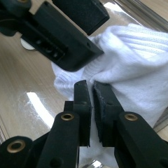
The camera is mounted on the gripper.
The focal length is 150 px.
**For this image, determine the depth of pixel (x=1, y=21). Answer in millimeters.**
It's about 67 millimeters away.

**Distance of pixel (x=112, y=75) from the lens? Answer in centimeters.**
It's about 8.6 centimeters away.

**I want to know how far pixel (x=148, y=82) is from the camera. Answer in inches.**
3.2 inches or so.

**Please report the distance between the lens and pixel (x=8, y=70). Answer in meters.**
0.176 meters.

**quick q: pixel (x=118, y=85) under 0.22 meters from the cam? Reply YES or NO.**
YES

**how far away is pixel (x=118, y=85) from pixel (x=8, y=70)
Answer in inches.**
Straight line: 5.6 inches.

